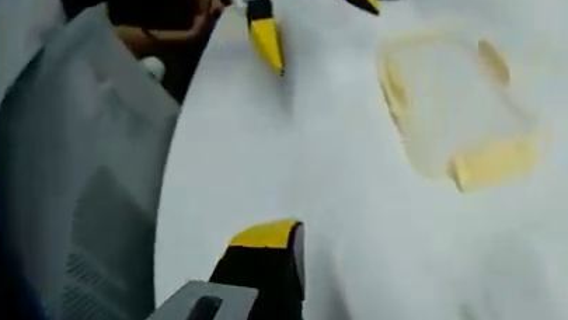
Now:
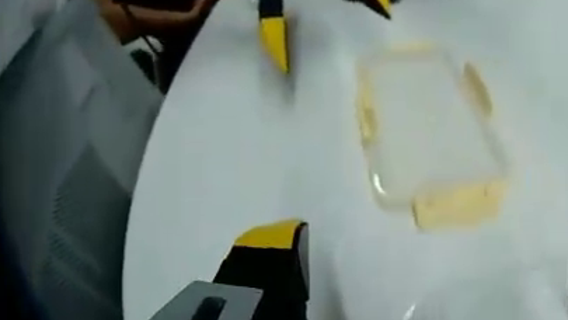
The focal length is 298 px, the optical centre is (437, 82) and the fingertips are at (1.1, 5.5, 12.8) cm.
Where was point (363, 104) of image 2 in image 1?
[392, 84]
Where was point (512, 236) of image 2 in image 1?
[549, 190]
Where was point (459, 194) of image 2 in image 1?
[494, 153]
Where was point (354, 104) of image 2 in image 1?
[380, 87]
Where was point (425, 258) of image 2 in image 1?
[471, 216]
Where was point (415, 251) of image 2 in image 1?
[460, 210]
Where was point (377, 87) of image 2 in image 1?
[403, 68]
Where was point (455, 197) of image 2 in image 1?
[491, 156]
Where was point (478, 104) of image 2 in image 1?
[496, 75]
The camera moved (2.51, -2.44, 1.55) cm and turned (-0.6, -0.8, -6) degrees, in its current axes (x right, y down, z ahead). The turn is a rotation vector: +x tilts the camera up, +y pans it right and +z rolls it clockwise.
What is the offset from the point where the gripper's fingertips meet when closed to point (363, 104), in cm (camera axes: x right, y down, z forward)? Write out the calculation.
In image 1: (392, 84)
Lens distortion: small
Without the rotation = (392, 84) rotated by (0.6, 0.8, 6) degrees = (396, 76)
Disparity in x = 396 - 363 = 33 px
Pixels from centre = 396 - 437 = -41 px
Depth = (focal length × move right - pixels from centre × move ahead) / disparity = (298 × 2.51 - (-41) × 1.55) / 33 = (747.98 - (-63.55)) / 33 = 811.53 / 33 = 24.6 cm
Right of the camera = (x - centre x) × depth / focal length = (363 - 437) × 24.6 / 298 = -6.1 cm
Down from the camera = (y - centre y) × depth / focal length = (104 - 82) × 24.6 / 298 = 1.8 cm
From the fingertips = (right, down, depth) - fingertips = (-6.1, 1.8, 24.6) - (1.1, 5.5, 12.8) = (-7.2, -3.7, 11.8) cm
Between the fingers? no
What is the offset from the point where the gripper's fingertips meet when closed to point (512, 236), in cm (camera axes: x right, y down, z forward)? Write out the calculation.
In image 1: (549, 190)
Lens distortion: too large to triangulate
Depth by eye ≈ 18.5 cm
Right of the camera ≈ 5.3 cm
Down from the camera ≈ 10.9 cm
From the fingertips = (right, down, depth) - fingertips = (5.3, 10.9, 18.5) - (1.1, 5.5, 12.8) = (4.2, 5.4, 5.7) cm
Between the fingers? no
